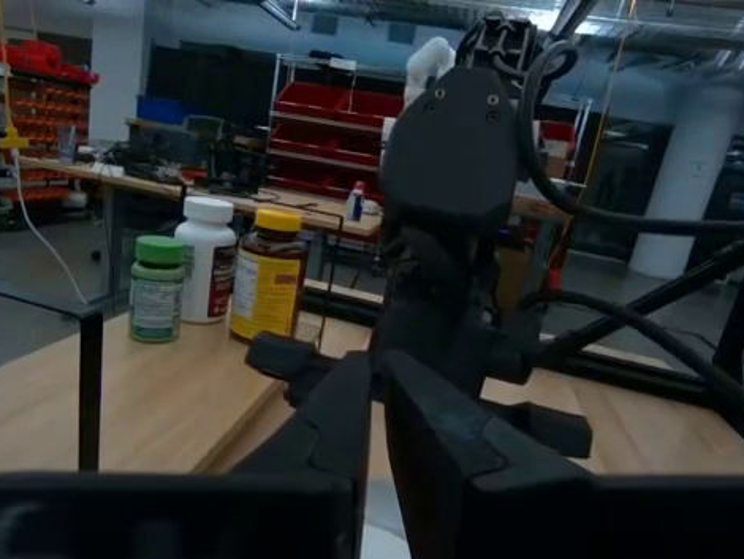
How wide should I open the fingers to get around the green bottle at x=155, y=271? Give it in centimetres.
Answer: 4 cm.
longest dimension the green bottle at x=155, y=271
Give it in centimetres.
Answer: 10 cm.
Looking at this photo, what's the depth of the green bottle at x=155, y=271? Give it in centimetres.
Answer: 47 cm.
